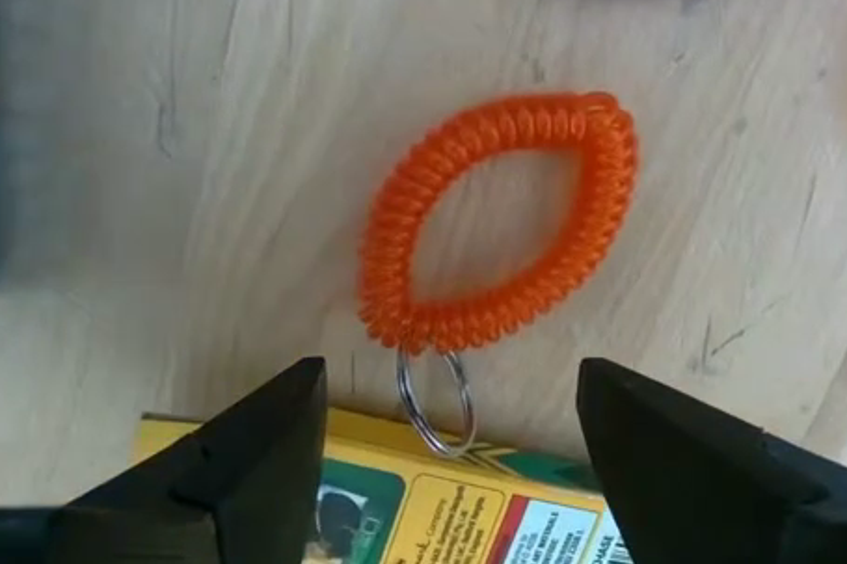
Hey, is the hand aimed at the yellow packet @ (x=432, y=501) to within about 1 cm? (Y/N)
N
